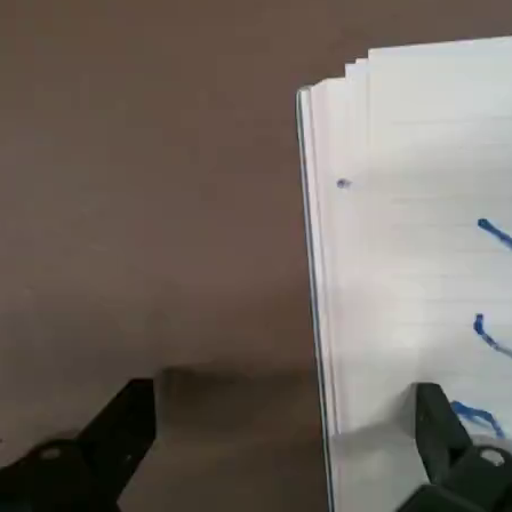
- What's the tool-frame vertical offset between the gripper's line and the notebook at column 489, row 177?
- 7.3 cm up
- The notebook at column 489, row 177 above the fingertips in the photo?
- yes
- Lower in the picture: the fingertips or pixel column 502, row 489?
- pixel column 502, row 489
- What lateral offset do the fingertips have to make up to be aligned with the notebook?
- 6.3 cm right
